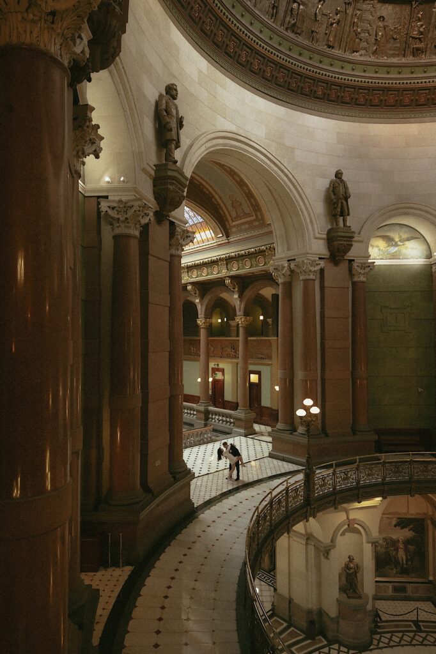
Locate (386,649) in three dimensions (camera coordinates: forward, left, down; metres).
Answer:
(10.41, -4.35, 8.34)

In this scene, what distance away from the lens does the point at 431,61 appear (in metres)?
11.7

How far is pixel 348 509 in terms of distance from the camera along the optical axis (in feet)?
34.6

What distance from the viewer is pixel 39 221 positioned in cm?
293

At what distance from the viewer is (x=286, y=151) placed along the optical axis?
1145cm

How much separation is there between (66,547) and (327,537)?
9.18 metres

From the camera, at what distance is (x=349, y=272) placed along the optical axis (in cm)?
1238

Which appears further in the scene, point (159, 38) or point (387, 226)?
point (387, 226)

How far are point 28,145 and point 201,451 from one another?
39.8 ft

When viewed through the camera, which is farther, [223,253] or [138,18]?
[223,253]

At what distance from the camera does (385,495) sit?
9.71 metres

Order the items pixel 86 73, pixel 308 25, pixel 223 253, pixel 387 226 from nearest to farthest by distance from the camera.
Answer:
pixel 86 73
pixel 308 25
pixel 387 226
pixel 223 253

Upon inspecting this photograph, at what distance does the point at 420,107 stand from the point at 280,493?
39.3ft

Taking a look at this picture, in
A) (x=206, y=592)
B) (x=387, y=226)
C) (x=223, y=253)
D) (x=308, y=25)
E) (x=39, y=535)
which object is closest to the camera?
(x=39, y=535)

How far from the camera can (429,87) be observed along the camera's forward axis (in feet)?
39.4

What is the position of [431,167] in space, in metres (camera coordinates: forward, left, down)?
(12.20, -6.48, -4.85)

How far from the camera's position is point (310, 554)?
1020cm

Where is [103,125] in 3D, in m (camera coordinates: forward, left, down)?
(6.70, 1.90, -3.36)

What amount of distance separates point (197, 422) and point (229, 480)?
8195 mm

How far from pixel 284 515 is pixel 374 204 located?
9303 millimetres

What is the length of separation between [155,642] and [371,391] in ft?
33.8

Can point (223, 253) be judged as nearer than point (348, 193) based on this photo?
No

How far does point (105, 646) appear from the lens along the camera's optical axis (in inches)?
178
